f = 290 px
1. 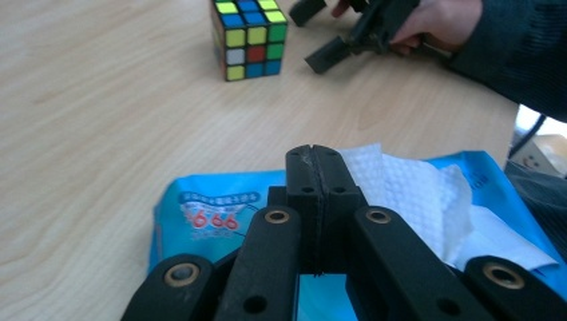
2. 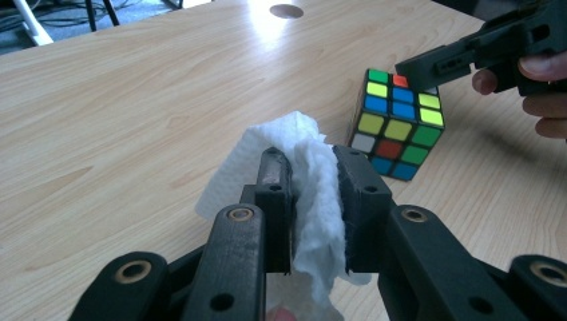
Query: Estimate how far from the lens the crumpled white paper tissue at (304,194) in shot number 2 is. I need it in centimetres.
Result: The crumpled white paper tissue at (304,194) in shot number 2 sits about 8.9cm away.
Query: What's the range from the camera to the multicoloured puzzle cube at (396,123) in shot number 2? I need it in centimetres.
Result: About 19.4cm from the camera.
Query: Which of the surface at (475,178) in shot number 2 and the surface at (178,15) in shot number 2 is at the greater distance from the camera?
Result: I think the surface at (178,15) in shot number 2.
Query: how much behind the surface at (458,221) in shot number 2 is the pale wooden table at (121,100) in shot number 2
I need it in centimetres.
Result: By about 5.3cm.
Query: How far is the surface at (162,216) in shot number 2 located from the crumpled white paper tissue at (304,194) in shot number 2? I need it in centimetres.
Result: approx 13.7cm
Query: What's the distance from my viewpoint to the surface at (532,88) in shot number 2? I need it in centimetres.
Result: About 21.2cm from the camera.
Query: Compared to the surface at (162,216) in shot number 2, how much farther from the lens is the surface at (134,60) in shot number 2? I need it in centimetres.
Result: 11.3cm farther.
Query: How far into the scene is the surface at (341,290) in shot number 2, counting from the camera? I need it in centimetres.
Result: 17.1cm from the camera.
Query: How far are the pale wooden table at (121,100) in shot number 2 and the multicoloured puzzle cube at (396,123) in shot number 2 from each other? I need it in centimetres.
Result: Close to 23.6cm.
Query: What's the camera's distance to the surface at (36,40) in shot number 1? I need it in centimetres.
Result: Roughly 27.3cm from the viewpoint.
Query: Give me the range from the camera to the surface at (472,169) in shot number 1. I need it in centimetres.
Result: The camera is 18.4cm from the surface at (472,169) in shot number 1.
